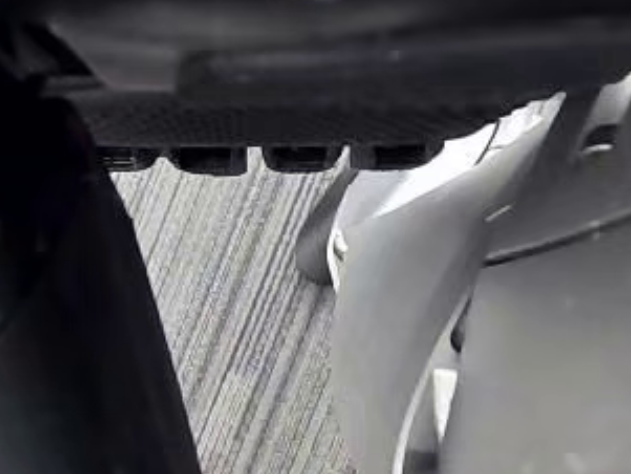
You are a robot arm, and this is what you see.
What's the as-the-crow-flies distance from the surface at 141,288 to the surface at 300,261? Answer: Estimated: 55.1 cm.
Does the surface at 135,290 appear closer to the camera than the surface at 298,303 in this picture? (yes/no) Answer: Yes.
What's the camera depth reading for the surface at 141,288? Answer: The depth is 6.7 cm.
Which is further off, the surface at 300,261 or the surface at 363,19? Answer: The surface at 300,261 is further.
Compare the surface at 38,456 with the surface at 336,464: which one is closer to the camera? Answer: Closer: the surface at 38,456
